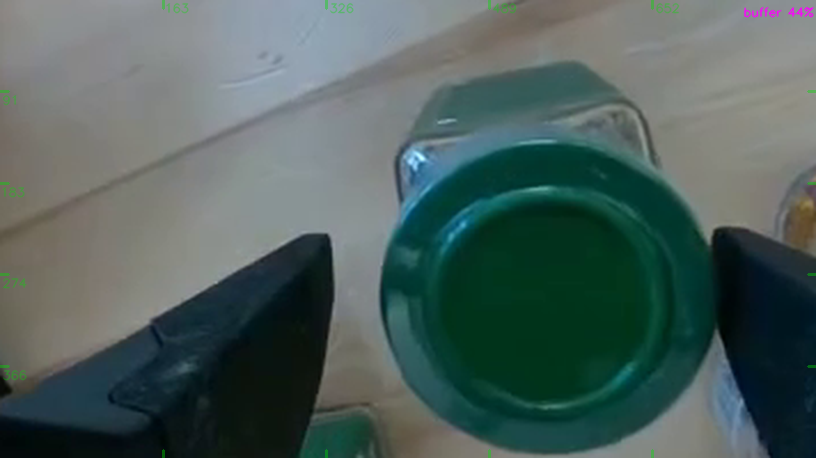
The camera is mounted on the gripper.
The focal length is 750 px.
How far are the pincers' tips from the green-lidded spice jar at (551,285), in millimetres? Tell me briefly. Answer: 16 mm, roughly.
